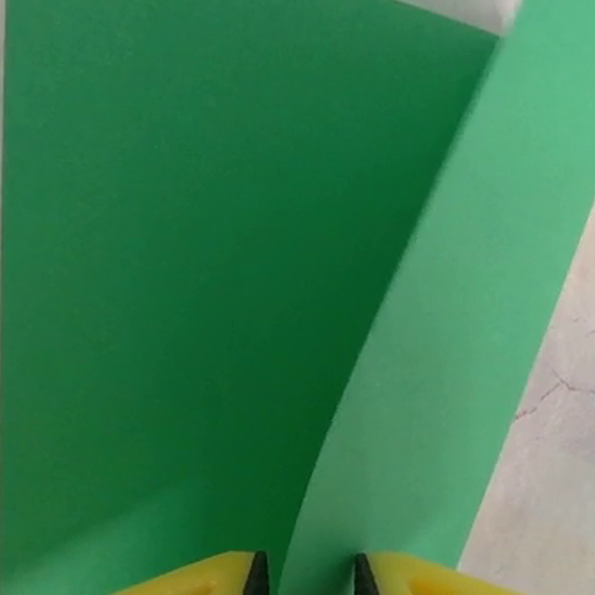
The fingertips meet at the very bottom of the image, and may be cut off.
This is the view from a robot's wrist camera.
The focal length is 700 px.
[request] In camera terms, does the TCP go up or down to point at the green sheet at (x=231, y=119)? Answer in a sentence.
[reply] Shift up.
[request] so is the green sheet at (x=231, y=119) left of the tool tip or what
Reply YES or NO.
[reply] YES
